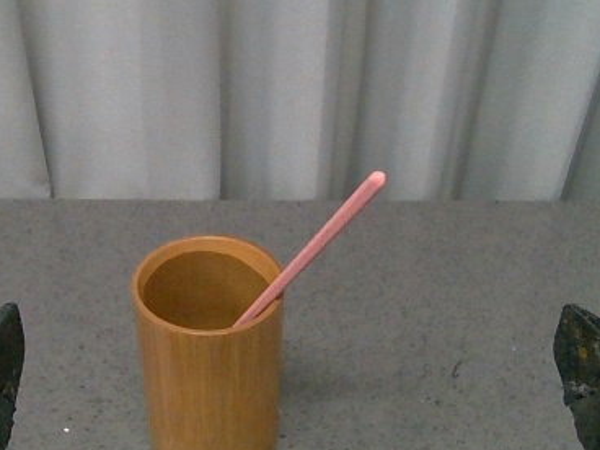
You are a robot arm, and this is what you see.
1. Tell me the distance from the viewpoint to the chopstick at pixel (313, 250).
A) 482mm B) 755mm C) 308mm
C
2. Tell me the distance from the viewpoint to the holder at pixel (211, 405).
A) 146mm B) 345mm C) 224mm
B
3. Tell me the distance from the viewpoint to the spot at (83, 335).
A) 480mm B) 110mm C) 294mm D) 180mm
A
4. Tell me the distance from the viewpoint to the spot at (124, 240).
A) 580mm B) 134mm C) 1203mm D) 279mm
A
